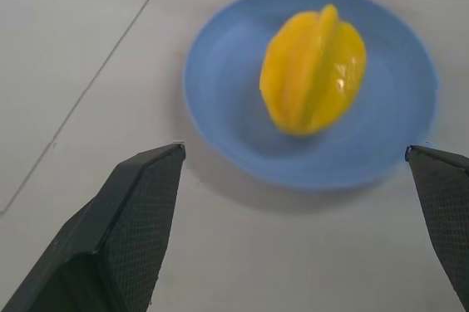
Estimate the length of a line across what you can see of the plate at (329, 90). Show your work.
True size ≈ 18.6 cm
Edge pixels: (187, 61), (435, 113)
Size in pixels = √((435 − 187)² + (113 − 61)²) = 253 px
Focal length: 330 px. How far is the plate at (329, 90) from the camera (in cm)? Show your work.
Distance = focal length × true size ÷ size in pixels = 330 × 18.6 ÷ 253 = 24.3 cm
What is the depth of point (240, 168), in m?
0.216
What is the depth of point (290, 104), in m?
0.202
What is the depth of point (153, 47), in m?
0.285
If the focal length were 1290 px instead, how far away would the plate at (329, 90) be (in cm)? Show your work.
Distance = focal length × true size ÷ size in pixels = 1290 × 18.6 ÷ 253 = 94.8 cm
